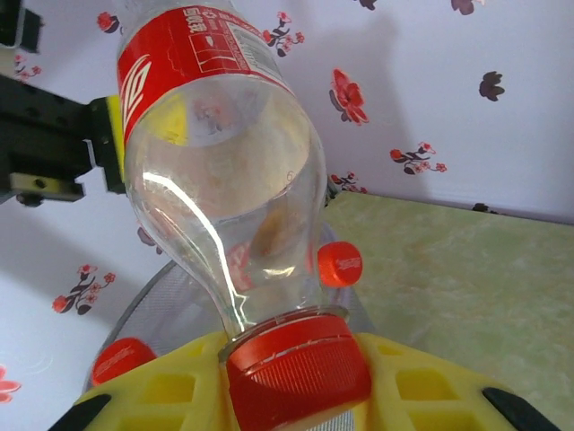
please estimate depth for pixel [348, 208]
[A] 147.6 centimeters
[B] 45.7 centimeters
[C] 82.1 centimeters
C
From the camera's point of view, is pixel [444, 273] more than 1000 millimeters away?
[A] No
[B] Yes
A
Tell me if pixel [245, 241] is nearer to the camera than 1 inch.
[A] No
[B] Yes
A
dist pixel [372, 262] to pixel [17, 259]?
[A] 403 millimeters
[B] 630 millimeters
B
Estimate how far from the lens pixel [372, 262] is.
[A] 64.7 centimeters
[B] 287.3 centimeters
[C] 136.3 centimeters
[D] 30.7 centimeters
A
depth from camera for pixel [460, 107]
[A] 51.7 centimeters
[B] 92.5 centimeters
A
